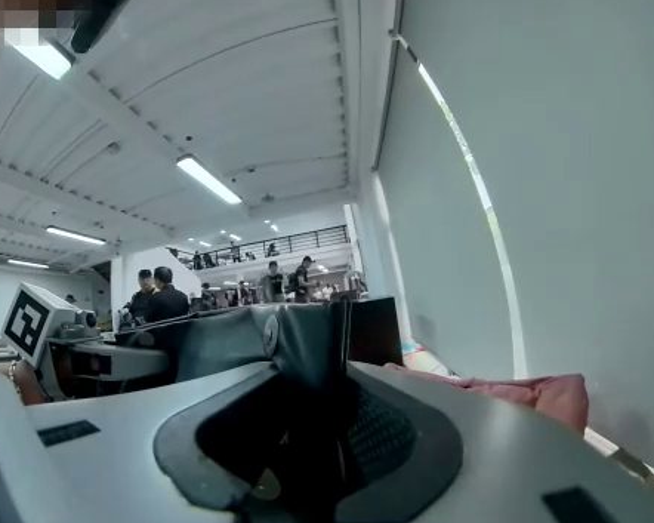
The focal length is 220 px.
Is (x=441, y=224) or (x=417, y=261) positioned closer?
(x=441, y=224)

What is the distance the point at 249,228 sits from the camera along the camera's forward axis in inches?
163.95

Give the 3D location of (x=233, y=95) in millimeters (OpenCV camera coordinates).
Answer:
(-812, -1464, 1581)

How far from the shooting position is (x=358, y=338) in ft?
5.554

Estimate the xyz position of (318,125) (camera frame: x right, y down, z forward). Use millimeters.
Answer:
(-73, -1504, 2224)

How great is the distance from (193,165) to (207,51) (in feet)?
3.505

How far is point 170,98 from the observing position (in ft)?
4.531

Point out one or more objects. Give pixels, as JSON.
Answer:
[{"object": "pink cushion", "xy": [515, 396]}]

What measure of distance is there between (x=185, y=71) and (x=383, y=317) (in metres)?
2.491

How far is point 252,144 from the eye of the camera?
2.293m

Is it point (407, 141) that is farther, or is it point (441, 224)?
point (407, 141)

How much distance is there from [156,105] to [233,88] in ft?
2.374

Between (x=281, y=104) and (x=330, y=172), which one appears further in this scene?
(x=330, y=172)

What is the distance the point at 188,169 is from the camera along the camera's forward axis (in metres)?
1.918

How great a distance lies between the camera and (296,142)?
2444 millimetres

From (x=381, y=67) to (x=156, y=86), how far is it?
5.854ft

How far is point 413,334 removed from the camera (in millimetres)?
2377

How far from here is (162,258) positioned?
4.180m
